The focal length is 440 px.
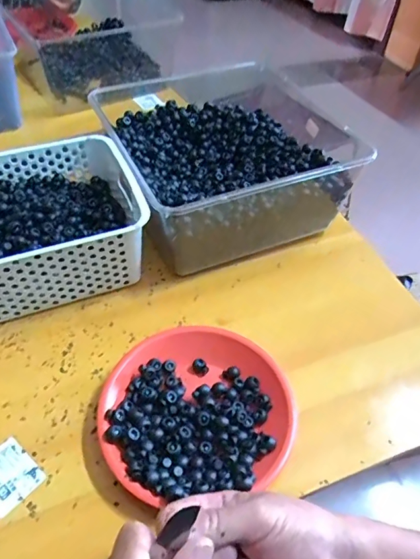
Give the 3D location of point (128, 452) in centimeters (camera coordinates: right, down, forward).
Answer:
(-7.8, 16.5, 42.2)

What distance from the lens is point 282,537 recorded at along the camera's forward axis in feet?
0.913

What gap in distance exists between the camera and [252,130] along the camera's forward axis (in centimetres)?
69.3

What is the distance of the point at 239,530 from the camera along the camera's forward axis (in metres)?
0.278

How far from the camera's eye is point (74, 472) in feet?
1.404

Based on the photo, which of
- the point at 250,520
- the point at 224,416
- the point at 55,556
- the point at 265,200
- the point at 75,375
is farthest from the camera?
the point at 265,200

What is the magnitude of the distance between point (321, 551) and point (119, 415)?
0.232m

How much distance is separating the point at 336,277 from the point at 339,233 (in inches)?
3.04

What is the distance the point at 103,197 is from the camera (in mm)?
635

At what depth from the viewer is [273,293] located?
0.602 m

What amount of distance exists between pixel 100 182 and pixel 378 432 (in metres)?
0.485

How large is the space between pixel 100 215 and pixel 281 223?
247 mm

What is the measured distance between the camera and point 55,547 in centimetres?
38.9

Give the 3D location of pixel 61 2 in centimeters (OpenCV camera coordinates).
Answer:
(-40.8, -76.2, 122.0)

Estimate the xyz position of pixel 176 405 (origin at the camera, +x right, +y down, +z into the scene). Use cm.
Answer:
(-3.5, 13.0, 46.0)

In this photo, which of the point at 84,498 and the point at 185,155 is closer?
the point at 84,498

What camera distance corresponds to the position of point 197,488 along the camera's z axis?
0.403 metres

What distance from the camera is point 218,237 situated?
56.3 centimetres

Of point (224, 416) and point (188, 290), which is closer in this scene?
point (224, 416)

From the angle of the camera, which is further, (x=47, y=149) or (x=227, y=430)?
(x=47, y=149)

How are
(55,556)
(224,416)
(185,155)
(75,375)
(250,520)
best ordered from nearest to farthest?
1. (250,520)
2. (55,556)
3. (224,416)
4. (75,375)
5. (185,155)

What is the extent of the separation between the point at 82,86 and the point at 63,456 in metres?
0.793

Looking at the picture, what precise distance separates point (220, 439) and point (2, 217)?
0.379 meters
